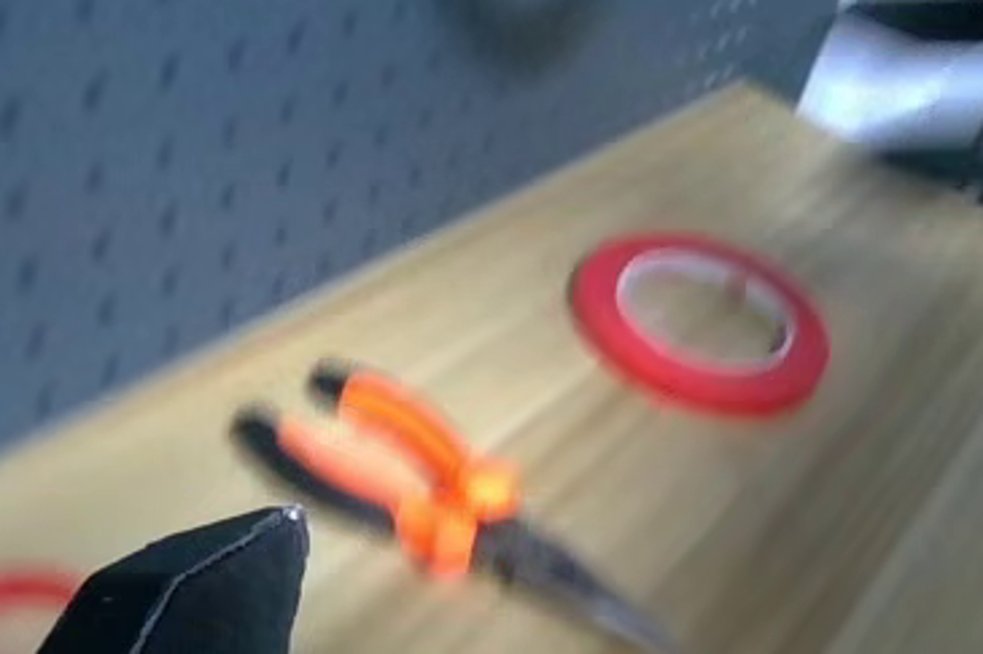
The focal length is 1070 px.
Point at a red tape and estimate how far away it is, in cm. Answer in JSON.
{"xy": [750, 388], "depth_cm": 43.7}
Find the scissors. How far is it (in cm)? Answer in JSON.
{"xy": [451, 512], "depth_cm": 34.6}
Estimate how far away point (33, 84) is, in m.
0.263
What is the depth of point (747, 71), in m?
0.657
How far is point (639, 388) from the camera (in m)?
0.438
